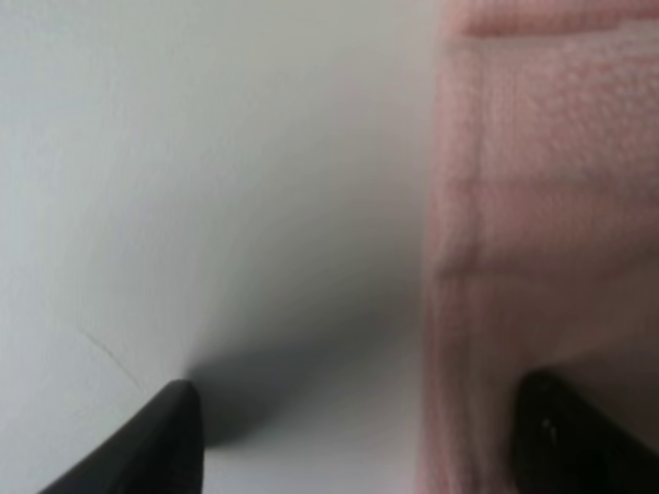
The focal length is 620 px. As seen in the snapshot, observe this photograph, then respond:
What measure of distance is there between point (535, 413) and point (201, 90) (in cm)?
8.4

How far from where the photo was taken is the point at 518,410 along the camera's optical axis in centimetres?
12.5

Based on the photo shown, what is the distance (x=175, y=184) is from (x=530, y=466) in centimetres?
8.6

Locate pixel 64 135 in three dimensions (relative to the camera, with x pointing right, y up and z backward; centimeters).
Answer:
(-4.8, 2.0, -11.5)

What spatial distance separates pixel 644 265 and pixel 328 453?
0.074 m

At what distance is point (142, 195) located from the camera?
0.119m

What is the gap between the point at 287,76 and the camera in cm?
11.0

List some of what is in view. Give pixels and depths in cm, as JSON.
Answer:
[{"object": "pink towel", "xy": [535, 184], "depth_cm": 11.3}]

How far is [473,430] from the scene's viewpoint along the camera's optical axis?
12.8cm

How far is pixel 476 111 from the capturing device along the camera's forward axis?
0.111m

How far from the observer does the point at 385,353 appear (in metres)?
0.128

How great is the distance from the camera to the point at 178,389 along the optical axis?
117mm

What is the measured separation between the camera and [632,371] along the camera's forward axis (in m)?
0.127

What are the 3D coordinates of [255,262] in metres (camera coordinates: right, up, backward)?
(-0.014, -0.004, -0.121)

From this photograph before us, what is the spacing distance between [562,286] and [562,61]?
0.136 ft
